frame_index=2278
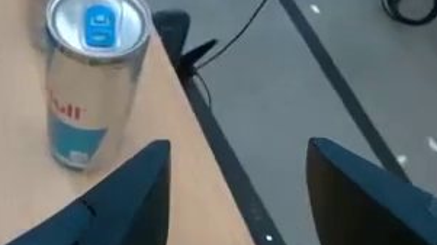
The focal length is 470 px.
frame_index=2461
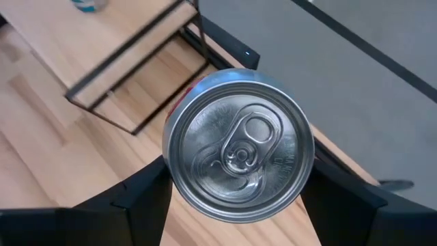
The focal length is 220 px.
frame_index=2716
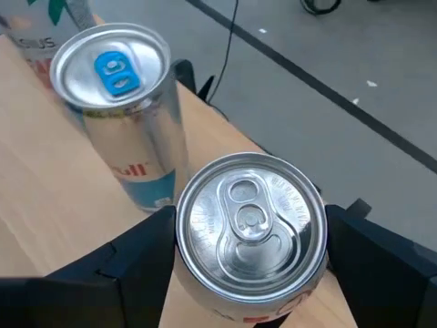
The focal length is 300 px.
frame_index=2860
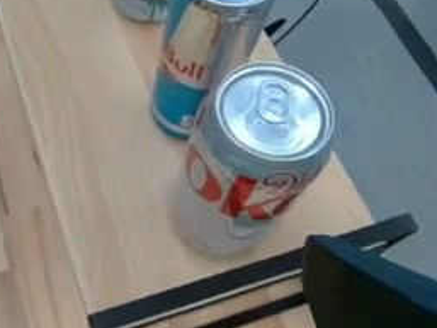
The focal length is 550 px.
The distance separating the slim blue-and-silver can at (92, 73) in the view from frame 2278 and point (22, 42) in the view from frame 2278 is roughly seventeen centimetres.
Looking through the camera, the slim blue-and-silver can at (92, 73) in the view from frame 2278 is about twenty-three centimetres away.
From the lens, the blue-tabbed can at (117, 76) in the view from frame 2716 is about thirteen centimetres away.
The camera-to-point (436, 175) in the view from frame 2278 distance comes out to one hundred seventy-one centimetres.
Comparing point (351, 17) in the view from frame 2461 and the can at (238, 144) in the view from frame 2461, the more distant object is point (351, 17) in the view from frame 2461.
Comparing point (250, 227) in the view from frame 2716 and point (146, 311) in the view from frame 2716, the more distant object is point (250, 227) in the view from frame 2716.
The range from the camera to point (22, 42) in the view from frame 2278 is thirty-seven centimetres.
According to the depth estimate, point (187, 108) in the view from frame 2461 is eight centimetres from the camera.
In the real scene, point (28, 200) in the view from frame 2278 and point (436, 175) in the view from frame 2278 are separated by one hundred sixty-six centimetres, point to point.
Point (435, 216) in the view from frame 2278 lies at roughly seven centimetres from the camera.
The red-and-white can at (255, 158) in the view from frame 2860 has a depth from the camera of twenty-five centimetres.
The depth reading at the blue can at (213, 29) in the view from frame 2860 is twenty-nine centimetres.
